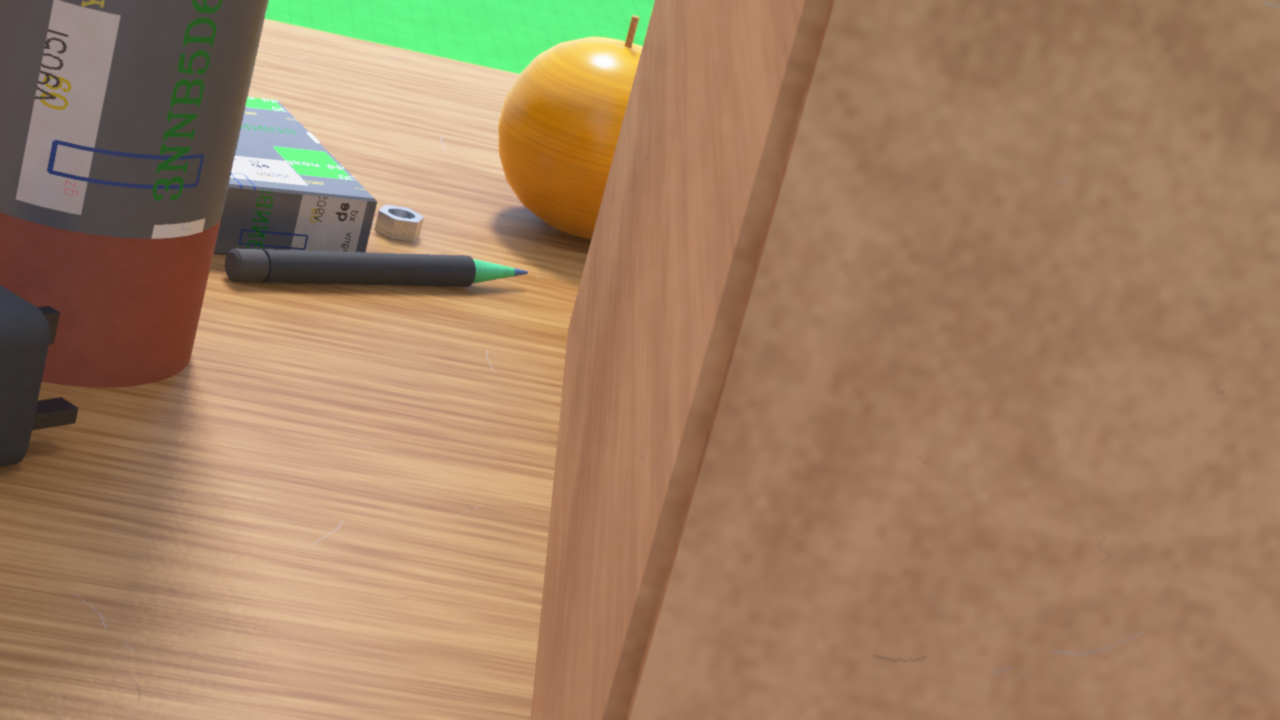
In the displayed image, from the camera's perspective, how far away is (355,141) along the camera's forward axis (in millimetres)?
949

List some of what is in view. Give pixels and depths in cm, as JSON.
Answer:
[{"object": "nut", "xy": [399, 223], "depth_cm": 85.8}]

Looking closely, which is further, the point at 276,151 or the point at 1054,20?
the point at 276,151

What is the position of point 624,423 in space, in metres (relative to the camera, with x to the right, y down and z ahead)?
(-0.003, 0.012, 0.528)

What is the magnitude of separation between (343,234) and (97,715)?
0.301 m

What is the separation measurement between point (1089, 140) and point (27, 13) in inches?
13.31

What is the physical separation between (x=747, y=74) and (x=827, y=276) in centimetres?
6.2

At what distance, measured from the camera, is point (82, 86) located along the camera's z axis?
660 mm

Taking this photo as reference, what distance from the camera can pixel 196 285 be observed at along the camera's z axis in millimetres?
705

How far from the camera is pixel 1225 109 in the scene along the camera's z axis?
392 mm

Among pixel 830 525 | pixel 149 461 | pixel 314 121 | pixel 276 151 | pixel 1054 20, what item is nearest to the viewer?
pixel 1054 20

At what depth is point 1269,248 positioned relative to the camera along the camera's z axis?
0.399 meters

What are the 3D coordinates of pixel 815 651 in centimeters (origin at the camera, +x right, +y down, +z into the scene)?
(2.7, 4.4, 42.1)

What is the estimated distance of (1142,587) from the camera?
0.417 m

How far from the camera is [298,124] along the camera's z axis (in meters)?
0.872

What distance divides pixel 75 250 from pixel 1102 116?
34.6 cm

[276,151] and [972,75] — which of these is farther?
[276,151]

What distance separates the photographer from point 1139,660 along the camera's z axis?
0.421 meters
